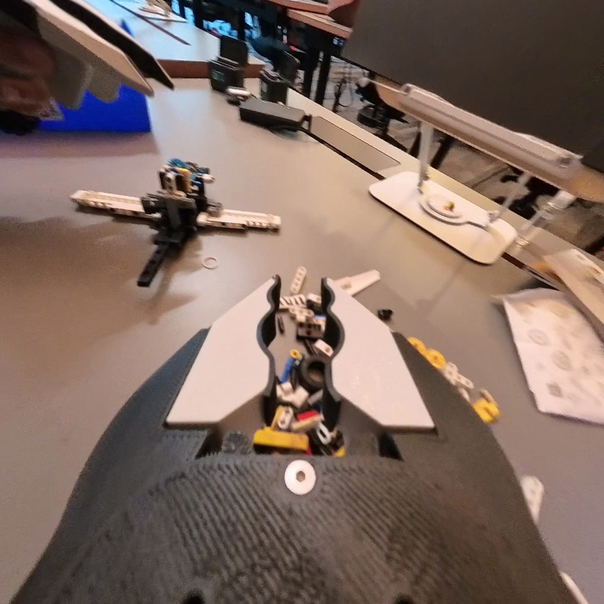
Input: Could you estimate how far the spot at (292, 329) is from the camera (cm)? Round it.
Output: about 24 cm
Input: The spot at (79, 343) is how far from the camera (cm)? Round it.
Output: about 20 cm
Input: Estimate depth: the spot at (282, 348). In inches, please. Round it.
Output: about 9 in
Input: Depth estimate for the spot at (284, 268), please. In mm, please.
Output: about 289 mm
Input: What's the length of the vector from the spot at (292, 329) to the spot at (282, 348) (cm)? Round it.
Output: about 2 cm
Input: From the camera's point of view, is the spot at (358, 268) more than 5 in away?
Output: yes
